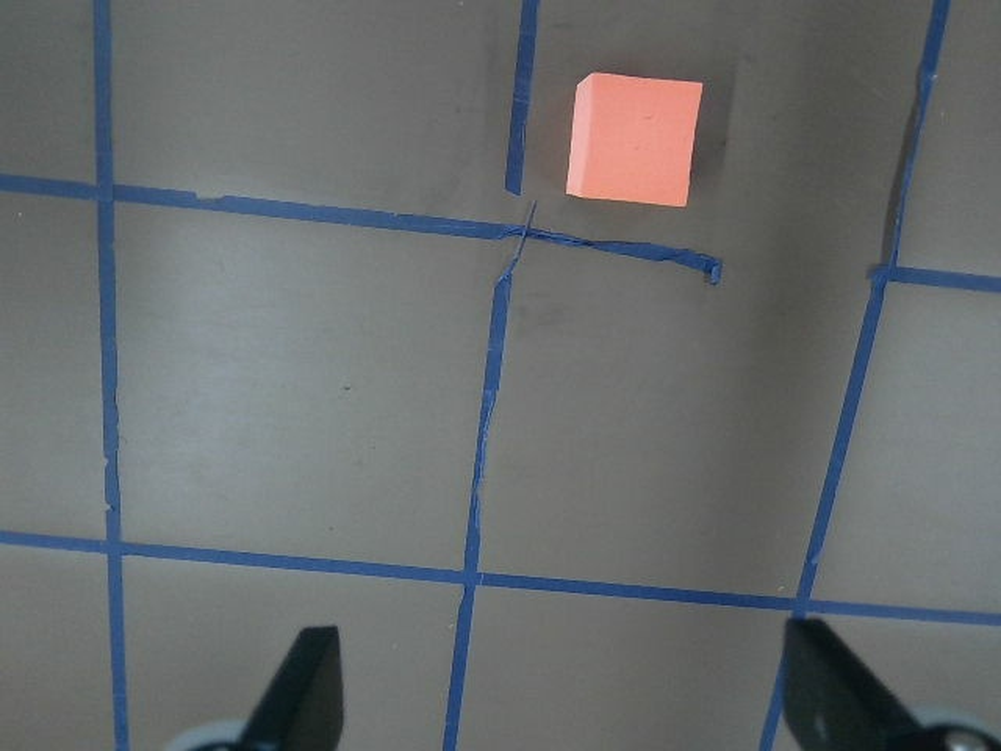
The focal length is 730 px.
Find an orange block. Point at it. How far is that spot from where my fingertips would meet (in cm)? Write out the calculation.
Where the fingertips would meet: at (558, 640), depth ~ 16.0 cm
Orange block: at (634, 124), depth ~ 37.3 cm
Forward = object depth - fingertip depth = 37.3 - 16.0 = 21.3 cm
Right of the fingertips ~ 5.5 cm
Down from the fingertips ~ -18.8 cm
Distance = sqrt(forward**2 + right**2 + down**2) = sqrt(21.3**2 + 5.5**2 + (-18.8)**2) = 28.9 cm
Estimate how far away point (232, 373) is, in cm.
46.6
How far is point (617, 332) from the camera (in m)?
0.463
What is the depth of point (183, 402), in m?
0.471
